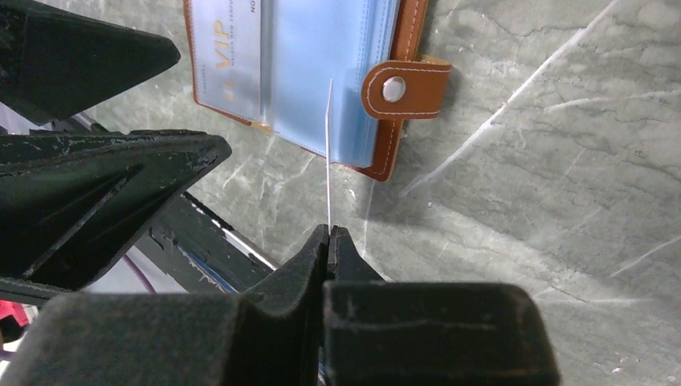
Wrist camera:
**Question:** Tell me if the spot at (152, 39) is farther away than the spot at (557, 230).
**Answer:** yep

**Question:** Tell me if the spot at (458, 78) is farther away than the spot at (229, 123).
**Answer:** nope

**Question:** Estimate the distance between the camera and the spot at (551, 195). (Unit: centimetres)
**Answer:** 14.0 centimeters

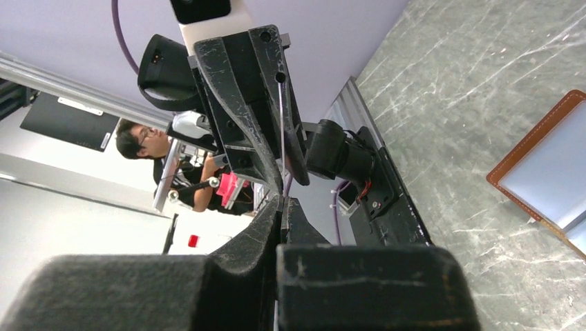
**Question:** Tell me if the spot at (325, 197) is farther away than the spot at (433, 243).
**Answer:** yep

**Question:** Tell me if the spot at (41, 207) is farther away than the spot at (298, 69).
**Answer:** yep

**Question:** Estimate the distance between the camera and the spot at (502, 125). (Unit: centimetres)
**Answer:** 34.3 centimeters

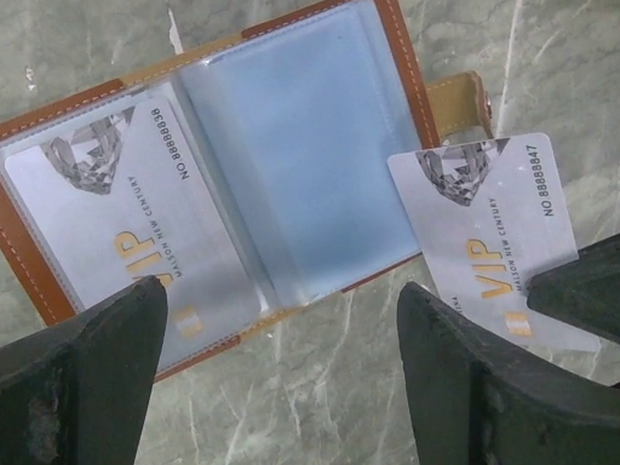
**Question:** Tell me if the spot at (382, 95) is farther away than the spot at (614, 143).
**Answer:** nope

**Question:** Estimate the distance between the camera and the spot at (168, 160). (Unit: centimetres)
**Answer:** 17.3 centimeters

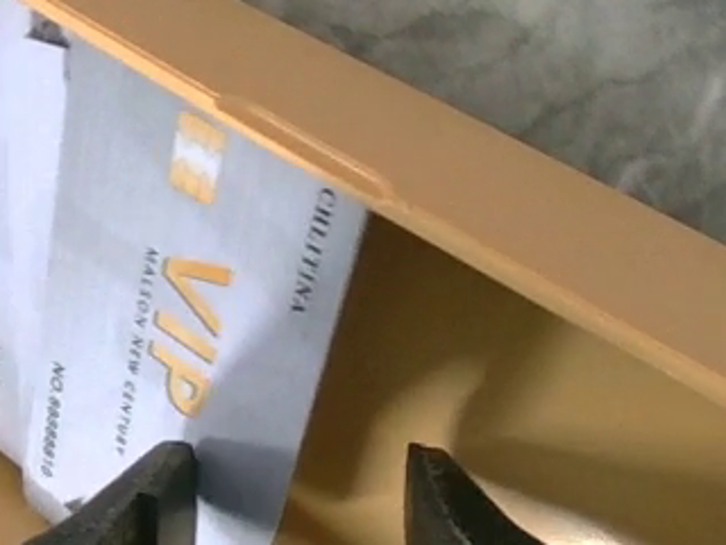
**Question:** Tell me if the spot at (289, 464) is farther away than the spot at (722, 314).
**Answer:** yep

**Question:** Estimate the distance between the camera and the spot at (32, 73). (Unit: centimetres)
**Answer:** 14.9 centimeters

